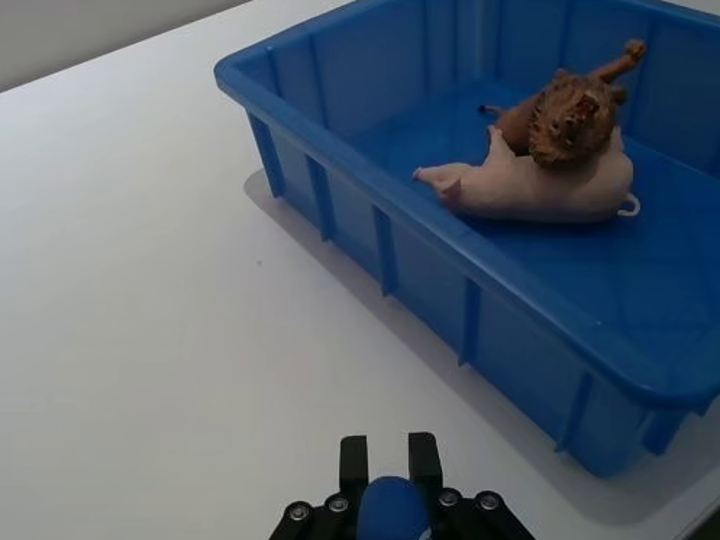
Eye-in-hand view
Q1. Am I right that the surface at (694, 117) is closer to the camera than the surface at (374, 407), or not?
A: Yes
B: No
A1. B

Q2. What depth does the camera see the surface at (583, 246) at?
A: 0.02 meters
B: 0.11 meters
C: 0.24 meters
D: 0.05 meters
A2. C

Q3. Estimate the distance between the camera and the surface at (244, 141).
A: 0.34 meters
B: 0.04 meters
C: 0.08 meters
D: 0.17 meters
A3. A

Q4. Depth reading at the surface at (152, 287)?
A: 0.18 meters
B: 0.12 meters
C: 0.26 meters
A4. C

